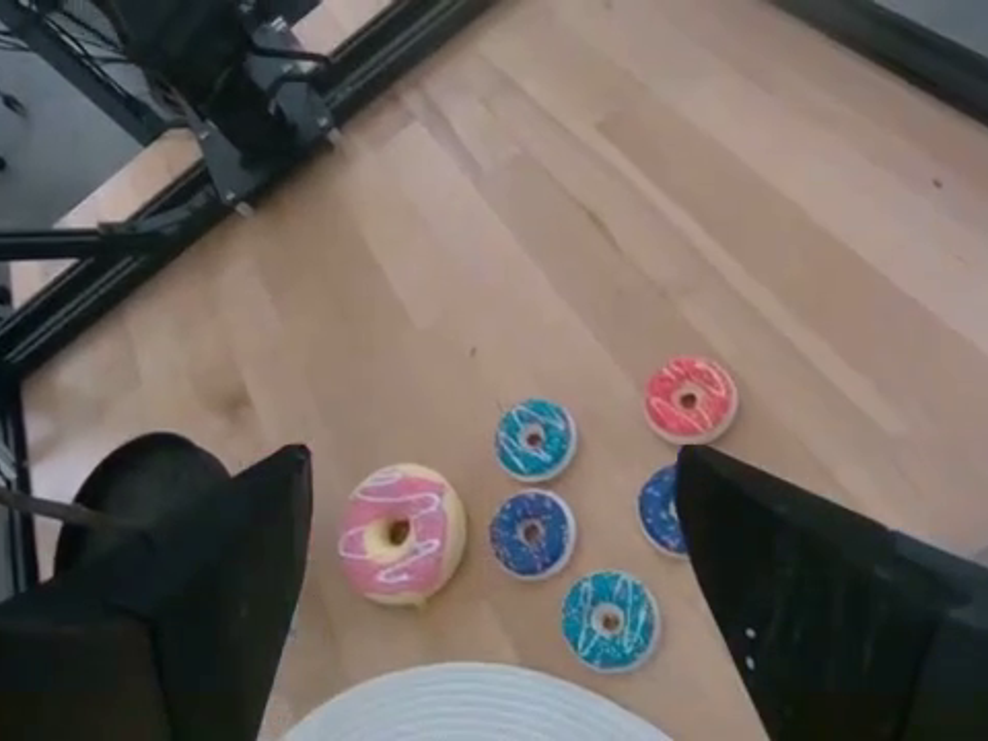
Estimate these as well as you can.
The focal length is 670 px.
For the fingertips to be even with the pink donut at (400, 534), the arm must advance 0.248 metres.
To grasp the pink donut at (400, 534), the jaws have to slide left.
